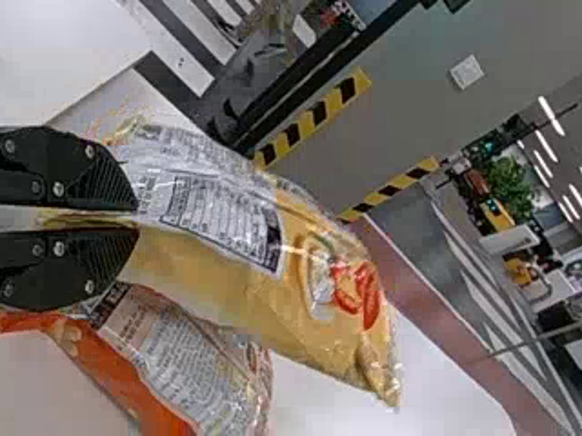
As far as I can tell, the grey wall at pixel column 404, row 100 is 2.07m from the camera.
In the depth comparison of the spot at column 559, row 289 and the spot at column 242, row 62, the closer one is the spot at column 242, row 62.
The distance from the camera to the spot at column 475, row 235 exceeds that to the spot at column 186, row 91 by 6.05m.
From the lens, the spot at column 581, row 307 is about 8.65m away.
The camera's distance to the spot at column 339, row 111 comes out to 2.12m.
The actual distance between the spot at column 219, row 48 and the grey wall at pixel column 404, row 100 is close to 1.65m.
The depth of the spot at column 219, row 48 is 3.02m.
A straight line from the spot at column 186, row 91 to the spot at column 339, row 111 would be 0.86m long.
